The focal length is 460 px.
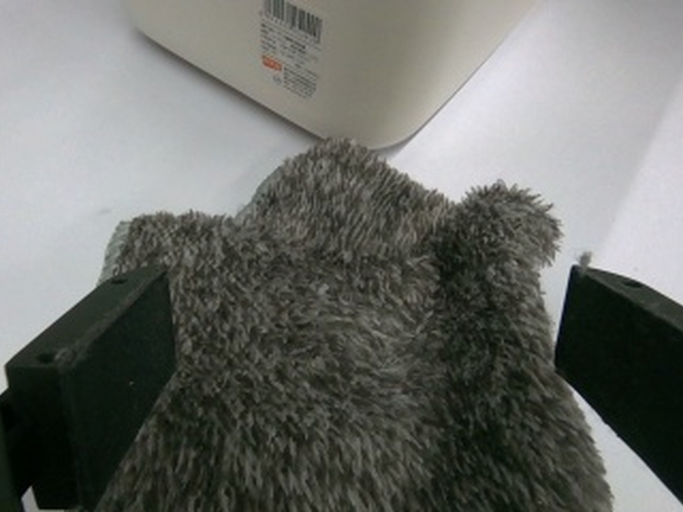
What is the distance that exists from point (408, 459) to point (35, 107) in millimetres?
218

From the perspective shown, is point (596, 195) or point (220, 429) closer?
point (220, 429)

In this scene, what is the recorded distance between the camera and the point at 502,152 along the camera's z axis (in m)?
0.225

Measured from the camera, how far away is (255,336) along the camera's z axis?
0.388 feet

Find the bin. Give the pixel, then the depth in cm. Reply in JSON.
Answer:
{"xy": [374, 65], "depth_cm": 16.4}

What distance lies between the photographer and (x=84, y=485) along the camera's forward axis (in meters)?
0.061

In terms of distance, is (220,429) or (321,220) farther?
(321,220)

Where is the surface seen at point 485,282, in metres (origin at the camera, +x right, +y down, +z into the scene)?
(0.040, 0.007, 0.131)

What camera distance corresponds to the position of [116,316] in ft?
0.229

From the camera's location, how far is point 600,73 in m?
0.268

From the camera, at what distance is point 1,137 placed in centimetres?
19.4

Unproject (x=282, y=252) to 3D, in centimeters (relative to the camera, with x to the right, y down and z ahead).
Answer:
(-1.8, -0.1, 13.8)

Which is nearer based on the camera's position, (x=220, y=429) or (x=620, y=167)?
(x=220, y=429)

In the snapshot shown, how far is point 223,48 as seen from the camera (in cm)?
19.8

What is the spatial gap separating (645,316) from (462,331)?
0.061 m

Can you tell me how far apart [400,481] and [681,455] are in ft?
0.171

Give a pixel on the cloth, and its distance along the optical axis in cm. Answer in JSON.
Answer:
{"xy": [353, 374], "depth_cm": 11.9}

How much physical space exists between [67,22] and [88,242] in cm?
14.6

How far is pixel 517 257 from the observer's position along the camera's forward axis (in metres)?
0.129
